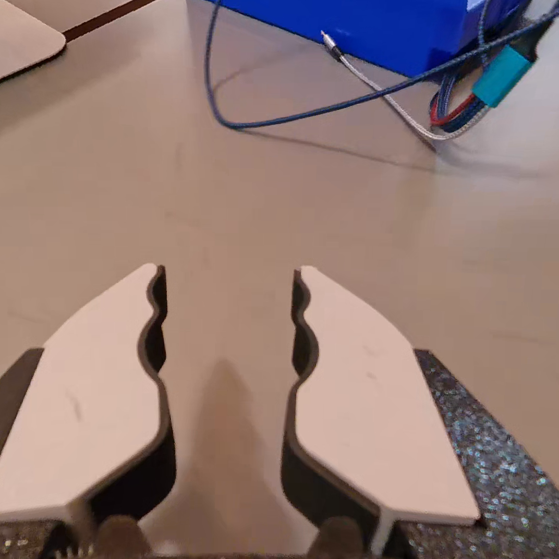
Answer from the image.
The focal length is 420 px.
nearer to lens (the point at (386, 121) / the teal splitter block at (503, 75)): the teal splitter block at (503, 75)
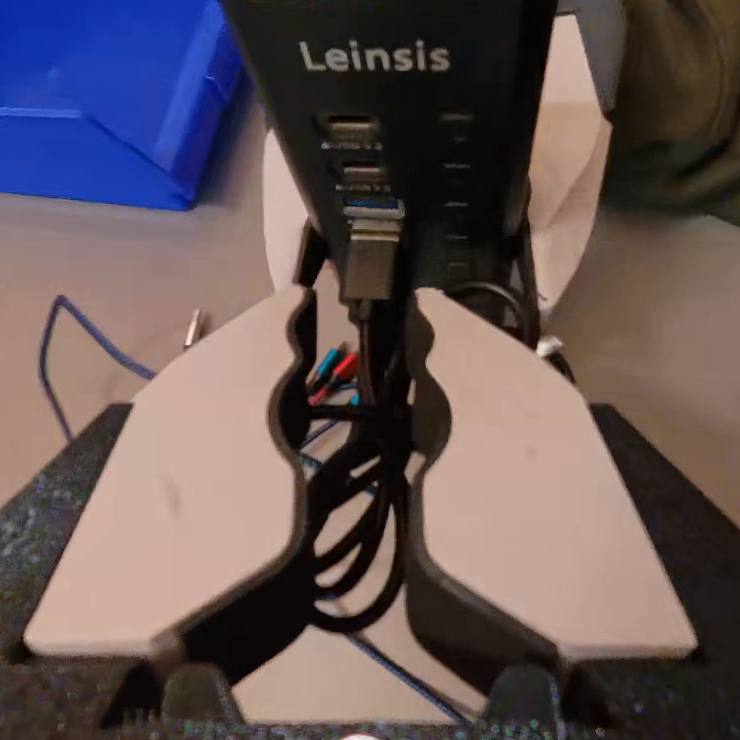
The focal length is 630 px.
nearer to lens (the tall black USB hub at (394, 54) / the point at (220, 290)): the tall black USB hub at (394, 54)
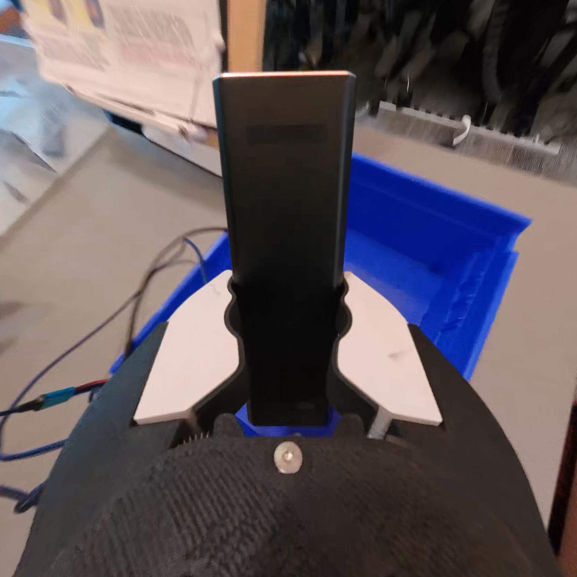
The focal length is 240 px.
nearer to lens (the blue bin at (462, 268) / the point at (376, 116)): the blue bin at (462, 268)
